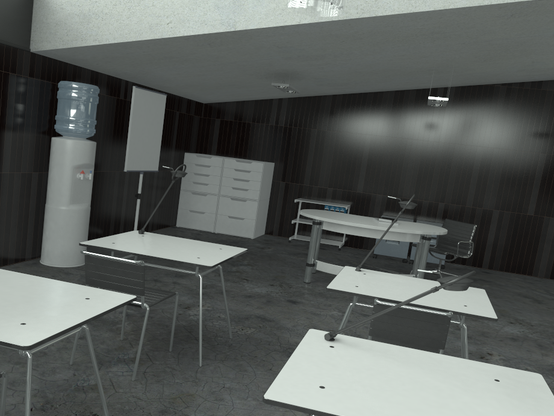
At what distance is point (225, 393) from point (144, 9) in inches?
129

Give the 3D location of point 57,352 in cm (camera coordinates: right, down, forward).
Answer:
(-134, 88, 326)

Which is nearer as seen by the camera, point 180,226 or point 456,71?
point 456,71

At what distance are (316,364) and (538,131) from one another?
6.85m

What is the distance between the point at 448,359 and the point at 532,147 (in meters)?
6.38

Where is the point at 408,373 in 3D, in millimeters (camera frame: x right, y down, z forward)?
(464, 583, 1876)

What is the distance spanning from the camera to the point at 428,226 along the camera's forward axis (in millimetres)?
5843

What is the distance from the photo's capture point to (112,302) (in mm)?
2260

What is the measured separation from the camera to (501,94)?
7596 millimetres

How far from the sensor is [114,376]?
304cm

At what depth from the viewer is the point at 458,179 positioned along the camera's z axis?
782 cm

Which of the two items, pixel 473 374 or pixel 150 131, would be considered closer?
pixel 473 374

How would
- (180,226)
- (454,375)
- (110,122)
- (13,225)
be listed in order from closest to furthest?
(454,375)
(13,225)
(110,122)
(180,226)

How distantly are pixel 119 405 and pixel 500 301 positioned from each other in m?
4.57

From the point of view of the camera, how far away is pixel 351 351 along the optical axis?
2.03m

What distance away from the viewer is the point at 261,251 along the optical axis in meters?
7.23

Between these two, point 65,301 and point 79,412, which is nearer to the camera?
point 65,301

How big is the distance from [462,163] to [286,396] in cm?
686

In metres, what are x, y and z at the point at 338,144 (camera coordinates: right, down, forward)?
(0.95, -0.97, 8.24)

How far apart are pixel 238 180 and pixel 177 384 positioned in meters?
5.82

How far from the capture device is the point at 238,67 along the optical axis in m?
5.92

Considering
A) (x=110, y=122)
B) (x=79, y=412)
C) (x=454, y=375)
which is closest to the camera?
(x=454, y=375)

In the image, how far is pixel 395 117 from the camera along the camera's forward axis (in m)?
7.99
